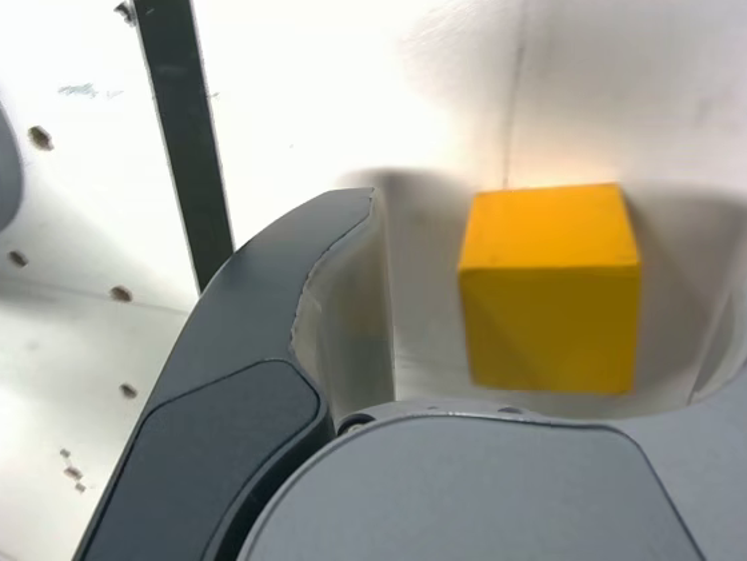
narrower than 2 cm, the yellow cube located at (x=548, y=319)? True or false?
false
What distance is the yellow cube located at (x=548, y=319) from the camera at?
approx. 123 mm
